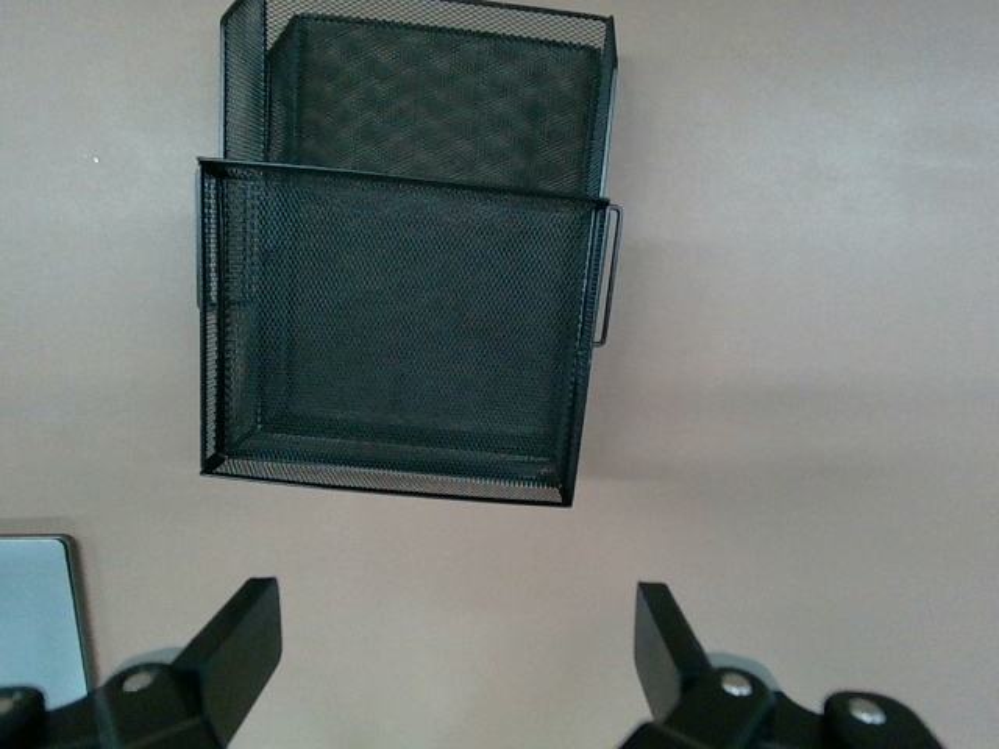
Work out how far left or right the basket near 408,222 is from the claw. (in centimetres) Return JSON. Use signs: + is left. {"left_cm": 4.9}
Would the basket near 408,222 remain out ahead of the end effector after it moves 10 cm forward? Return JSON. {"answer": true}
In the camera on the hand, the basket near 408,222 is how much up or down from the gripper center line? (in centimetres) Return JSON. Use signs: + is up. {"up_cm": 13.3}
